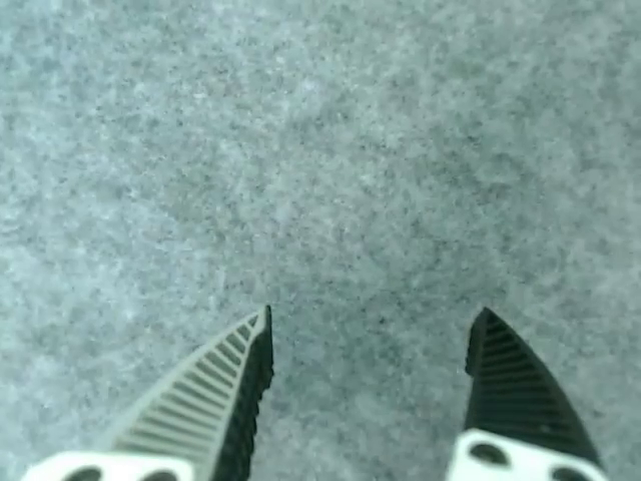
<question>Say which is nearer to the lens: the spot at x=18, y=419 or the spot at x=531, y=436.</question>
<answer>The spot at x=531, y=436</answer>
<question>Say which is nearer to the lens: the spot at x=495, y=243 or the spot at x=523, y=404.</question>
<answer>The spot at x=523, y=404</answer>
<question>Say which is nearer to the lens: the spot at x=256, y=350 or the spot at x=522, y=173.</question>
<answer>The spot at x=256, y=350</answer>
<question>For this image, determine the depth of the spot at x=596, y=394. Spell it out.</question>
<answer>Fifteen centimetres</answer>
